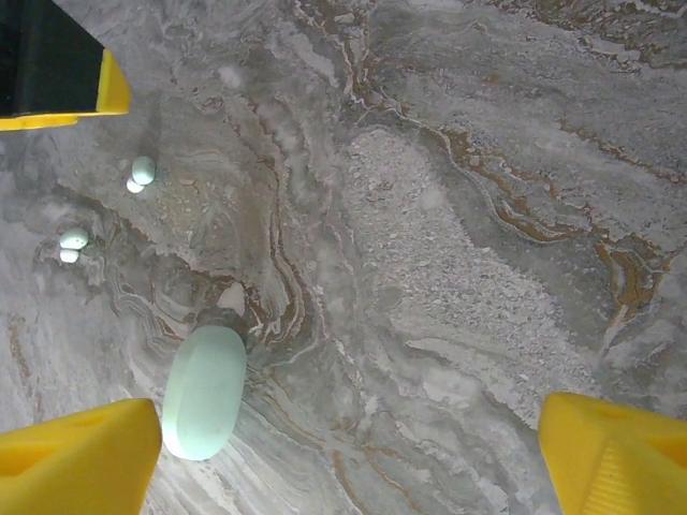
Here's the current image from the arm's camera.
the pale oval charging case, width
3.7 cm.
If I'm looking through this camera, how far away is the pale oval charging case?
18.2 cm.
